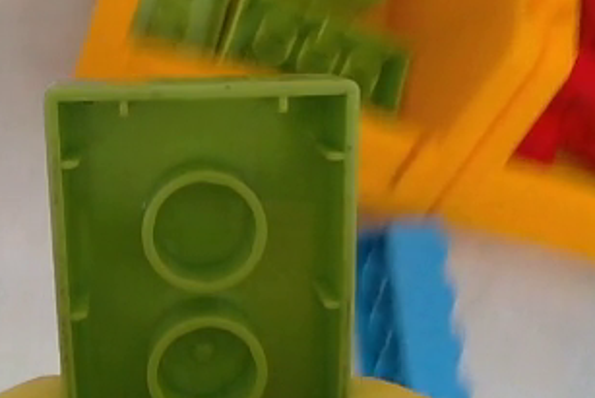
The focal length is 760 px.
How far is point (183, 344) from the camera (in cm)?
8.0
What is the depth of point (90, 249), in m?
0.08
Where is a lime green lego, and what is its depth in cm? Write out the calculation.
Location: (204, 195)
Edge pixels: (61, 339), (347, 339)
Size in pixels = 347 − 61 = 286 px
Actual size ≈ 2.9 cm
Distance = focal length × actual size ÷ size in pixels = 760 × 2.9 ÷ 286 = 7.7 cm
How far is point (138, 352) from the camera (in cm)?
8.0
